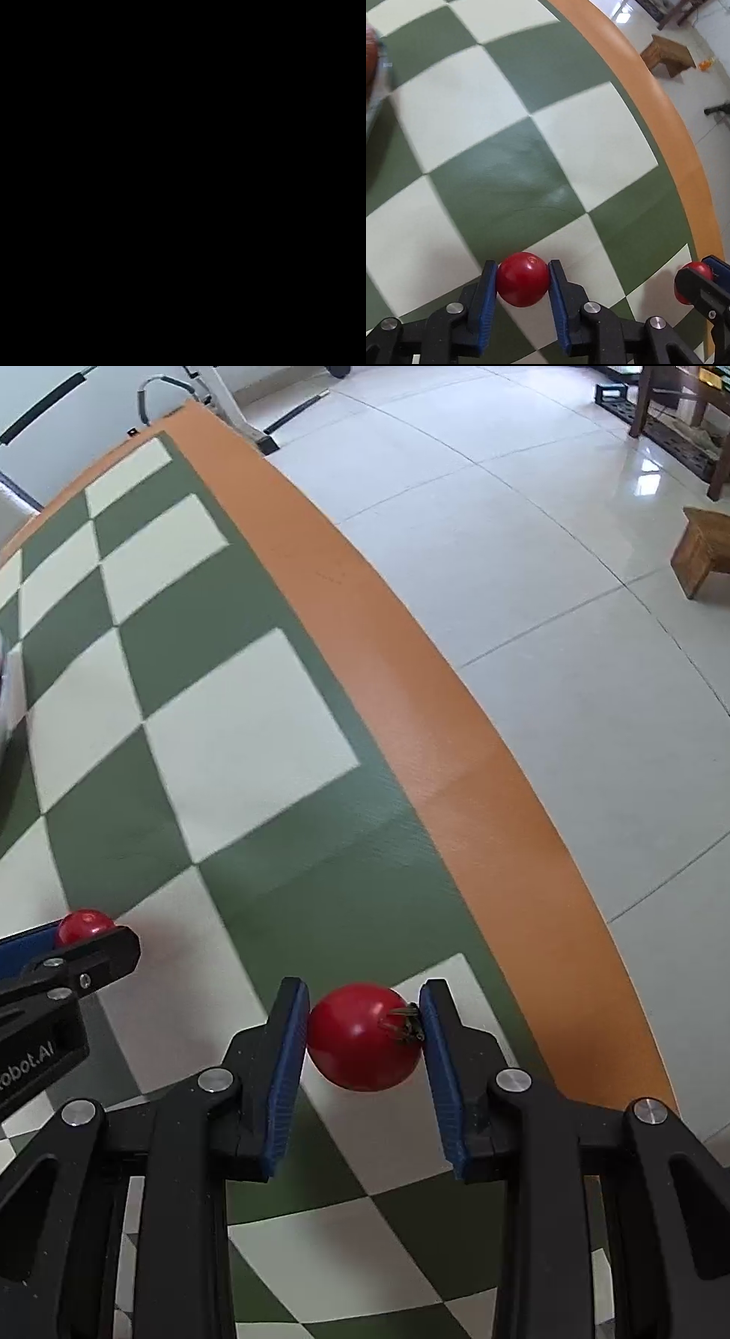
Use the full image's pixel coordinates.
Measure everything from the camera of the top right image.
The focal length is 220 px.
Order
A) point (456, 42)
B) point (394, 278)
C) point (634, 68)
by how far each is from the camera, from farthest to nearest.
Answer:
point (634, 68)
point (456, 42)
point (394, 278)

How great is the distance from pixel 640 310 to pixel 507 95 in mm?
218

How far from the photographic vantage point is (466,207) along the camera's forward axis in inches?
5.66

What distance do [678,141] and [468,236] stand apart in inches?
8.37

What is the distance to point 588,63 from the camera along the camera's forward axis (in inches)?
7.06

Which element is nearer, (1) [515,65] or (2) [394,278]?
(2) [394,278]

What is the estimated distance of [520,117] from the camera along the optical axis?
0.16 meters

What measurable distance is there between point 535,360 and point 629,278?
109 mm

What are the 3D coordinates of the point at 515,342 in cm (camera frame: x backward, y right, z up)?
(-13.9, -2.2, -12.7)

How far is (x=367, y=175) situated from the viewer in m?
0.13

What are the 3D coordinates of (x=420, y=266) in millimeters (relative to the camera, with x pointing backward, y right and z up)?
(-131, -91, -59)

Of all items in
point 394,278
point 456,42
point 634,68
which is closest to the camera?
point 394,278

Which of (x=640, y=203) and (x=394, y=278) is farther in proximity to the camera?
(x=640, y=203)

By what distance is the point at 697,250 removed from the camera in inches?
7.37

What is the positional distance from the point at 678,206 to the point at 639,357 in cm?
16.3

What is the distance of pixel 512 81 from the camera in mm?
161

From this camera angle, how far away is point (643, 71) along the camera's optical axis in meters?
0.20

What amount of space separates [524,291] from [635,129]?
6.21 inches

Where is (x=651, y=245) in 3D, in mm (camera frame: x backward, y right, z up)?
(-174, 93, -52)

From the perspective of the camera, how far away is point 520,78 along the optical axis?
16.3cm

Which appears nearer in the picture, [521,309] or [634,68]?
[521,309]

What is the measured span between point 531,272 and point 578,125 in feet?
0.38

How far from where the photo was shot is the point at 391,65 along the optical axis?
139mm
